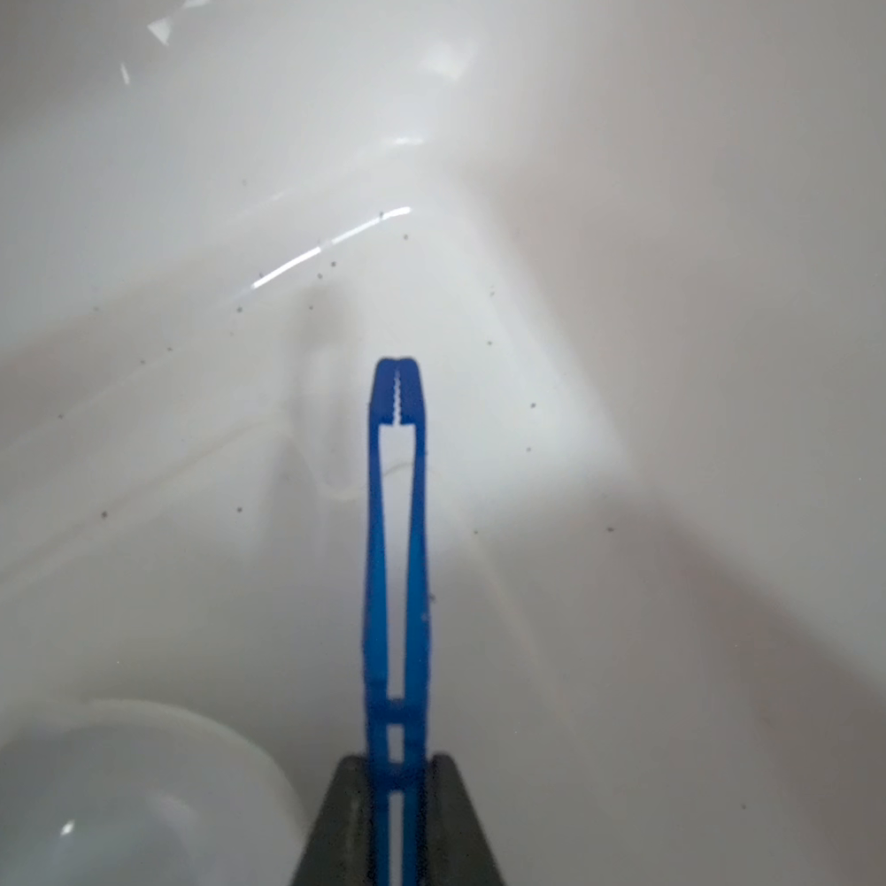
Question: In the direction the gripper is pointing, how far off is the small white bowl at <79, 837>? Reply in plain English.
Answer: About 7 mm along the axis.

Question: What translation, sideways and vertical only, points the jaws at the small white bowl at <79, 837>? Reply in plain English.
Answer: Adjust 56 mm left and 20 mm down.

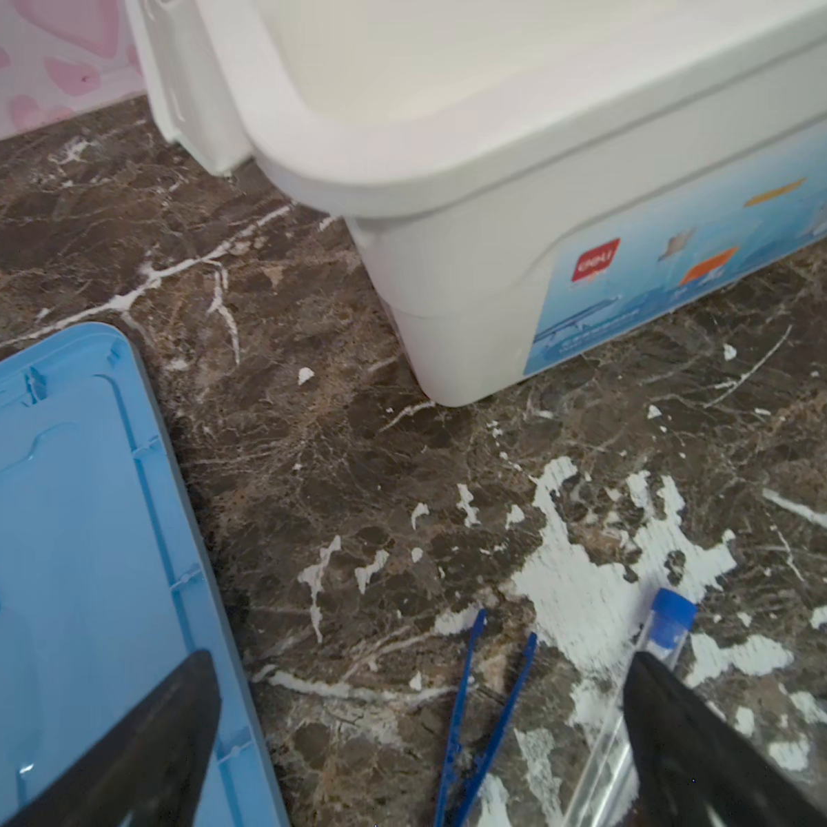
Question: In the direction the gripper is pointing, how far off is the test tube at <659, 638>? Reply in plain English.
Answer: About 69 mm along the axis.

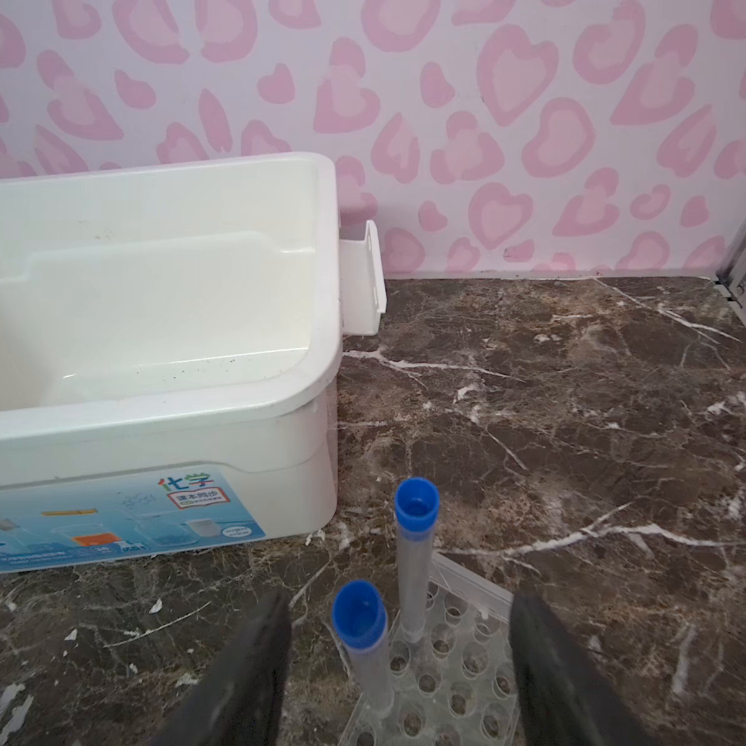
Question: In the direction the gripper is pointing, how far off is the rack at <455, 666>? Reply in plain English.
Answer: About 85 mm along the axis.

